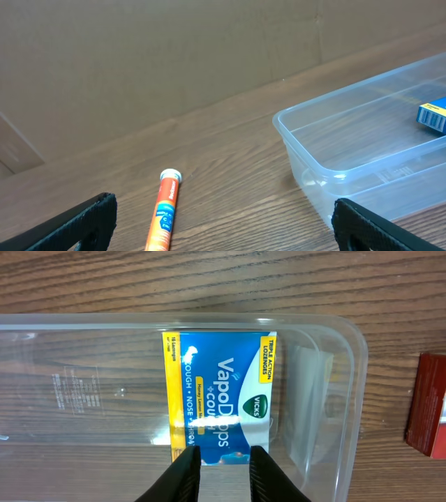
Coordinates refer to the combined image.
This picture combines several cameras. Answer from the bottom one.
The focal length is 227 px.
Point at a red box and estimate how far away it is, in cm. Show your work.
Position in the image: (425, 404)
Endpoints: (425, 353), (425, 455)
Span in the image = 455 - 353 = 102 px
Physical span: about 8.8 cm
Depth = focal length * physical span / span in the image = 227 * 8.8 / 102 = 19.6 cm
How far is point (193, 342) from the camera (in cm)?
15.3
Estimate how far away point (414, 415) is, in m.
0.20
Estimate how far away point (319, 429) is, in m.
0.21
